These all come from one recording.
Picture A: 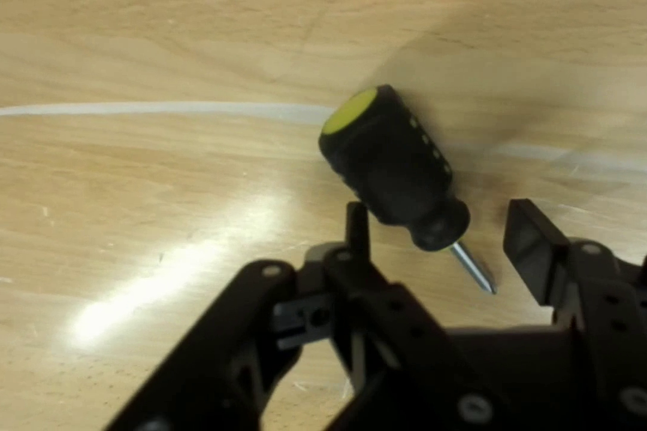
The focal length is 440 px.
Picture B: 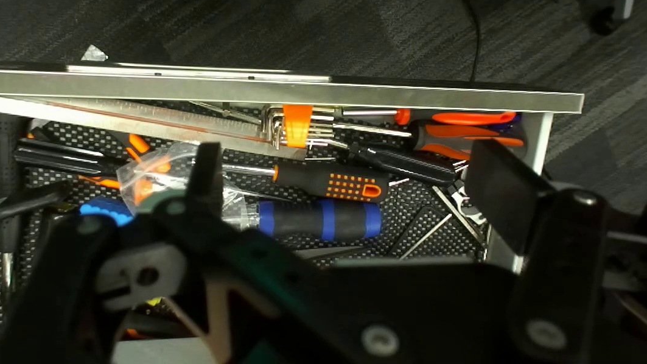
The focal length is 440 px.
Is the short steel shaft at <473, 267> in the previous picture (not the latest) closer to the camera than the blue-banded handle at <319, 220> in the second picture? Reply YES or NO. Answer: YES
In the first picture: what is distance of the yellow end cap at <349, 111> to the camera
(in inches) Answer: 6
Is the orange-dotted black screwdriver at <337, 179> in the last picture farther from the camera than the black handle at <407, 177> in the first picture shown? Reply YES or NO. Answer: YES
